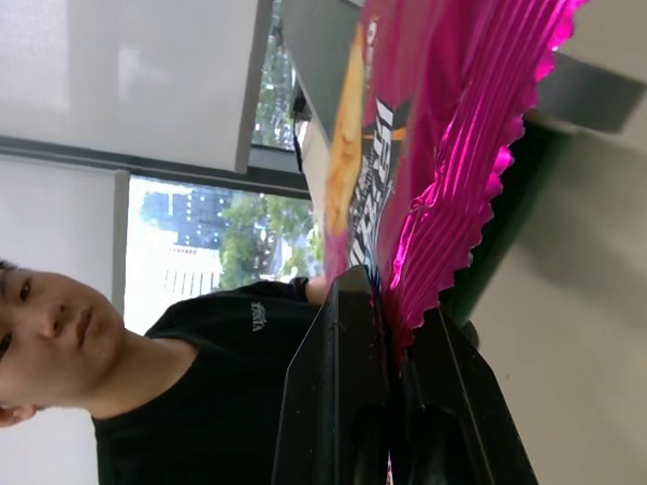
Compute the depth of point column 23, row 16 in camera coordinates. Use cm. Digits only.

85.5

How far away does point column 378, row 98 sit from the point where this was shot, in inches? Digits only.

4.6

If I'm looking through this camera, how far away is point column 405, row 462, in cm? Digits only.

6.4

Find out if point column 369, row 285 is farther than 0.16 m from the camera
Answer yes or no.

No

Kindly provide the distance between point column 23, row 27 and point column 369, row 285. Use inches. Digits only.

43.3

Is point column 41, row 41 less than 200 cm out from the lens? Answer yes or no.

Yes

